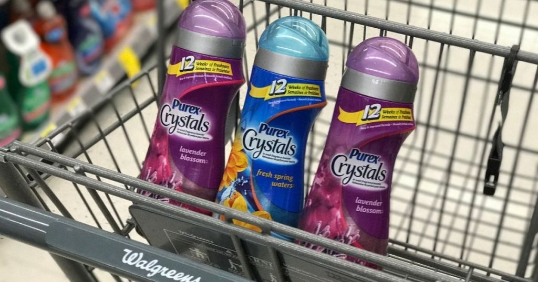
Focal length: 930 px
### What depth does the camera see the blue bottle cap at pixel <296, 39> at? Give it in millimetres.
about 914 mm

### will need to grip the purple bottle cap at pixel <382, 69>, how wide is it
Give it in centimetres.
about 7.0 cm

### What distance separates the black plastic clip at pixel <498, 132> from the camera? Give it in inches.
about 36.6 in

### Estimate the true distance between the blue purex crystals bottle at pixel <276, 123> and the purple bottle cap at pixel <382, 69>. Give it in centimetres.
about 12.5 cm

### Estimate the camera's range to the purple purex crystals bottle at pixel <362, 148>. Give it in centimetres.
about 91.4 cm

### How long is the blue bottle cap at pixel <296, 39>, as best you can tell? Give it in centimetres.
about 6.5 cm

